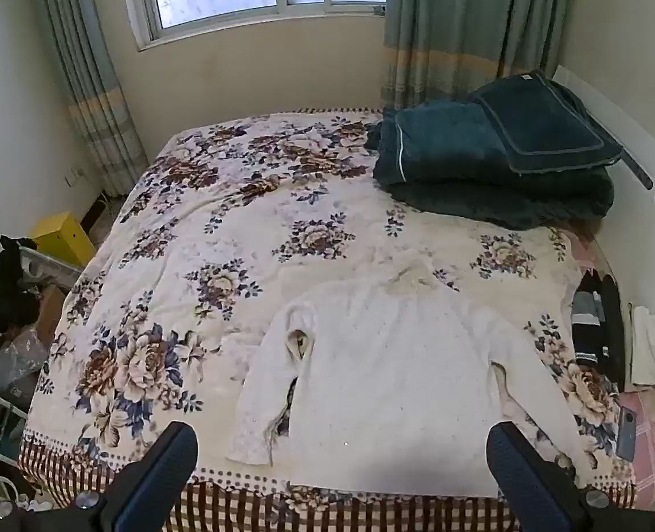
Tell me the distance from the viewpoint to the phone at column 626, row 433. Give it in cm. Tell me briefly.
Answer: It's roughly 58.6 cm from the lens.
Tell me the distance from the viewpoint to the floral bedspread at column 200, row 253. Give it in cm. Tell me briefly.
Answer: It's roughly 102.5 cm from the lens.
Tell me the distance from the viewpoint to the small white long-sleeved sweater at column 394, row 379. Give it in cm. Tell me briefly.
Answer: It's roughly 73.1 cm from the lens.
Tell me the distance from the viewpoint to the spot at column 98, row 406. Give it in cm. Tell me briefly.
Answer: It's roughly 70.0 cm from the lens.
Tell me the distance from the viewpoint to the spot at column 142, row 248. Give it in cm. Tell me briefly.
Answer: It's roughly 106.3 cm from the lens.
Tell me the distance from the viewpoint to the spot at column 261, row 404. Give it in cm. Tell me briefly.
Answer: It's roughly 69.6 cm from the lens.
